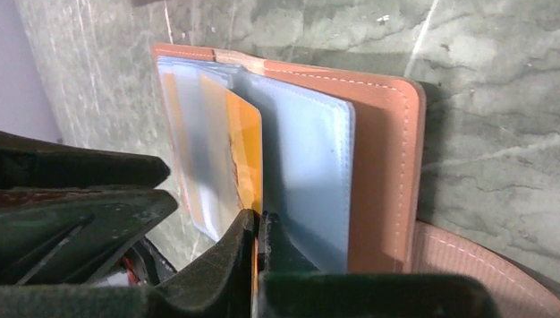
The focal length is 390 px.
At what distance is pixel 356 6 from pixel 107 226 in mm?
136

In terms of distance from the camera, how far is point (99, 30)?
0.285 m

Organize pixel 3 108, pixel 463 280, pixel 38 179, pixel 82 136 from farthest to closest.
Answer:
pixel 3 108
pixel 82 136
pixel 38 179
pixel 463 280

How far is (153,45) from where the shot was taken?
0.663 feet

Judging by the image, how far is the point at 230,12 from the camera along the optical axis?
0.495 feet

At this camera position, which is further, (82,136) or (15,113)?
(15,113)

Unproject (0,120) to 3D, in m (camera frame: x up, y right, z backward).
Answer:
(0.058, -0.426, -0.583)

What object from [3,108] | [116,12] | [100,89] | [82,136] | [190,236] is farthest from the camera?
[3,108]

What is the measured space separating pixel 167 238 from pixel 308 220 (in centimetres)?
22.9

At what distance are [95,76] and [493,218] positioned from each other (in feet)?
1.096

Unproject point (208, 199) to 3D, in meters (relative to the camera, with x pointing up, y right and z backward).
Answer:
(-0.020, -0.036, -0.194)

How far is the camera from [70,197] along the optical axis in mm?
155

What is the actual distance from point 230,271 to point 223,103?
7.8 cm

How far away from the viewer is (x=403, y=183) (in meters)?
0.100

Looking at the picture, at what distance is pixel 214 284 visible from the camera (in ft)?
0.252

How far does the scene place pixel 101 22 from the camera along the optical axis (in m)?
0.276

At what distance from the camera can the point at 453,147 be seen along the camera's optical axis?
9.5cm

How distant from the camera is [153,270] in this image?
0.385 meters

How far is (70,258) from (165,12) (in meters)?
0.125

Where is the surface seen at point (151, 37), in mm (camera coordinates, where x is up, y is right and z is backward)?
(67, -71, -215)

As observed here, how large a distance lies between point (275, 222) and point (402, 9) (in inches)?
2.84

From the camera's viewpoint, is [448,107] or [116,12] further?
[116,12]
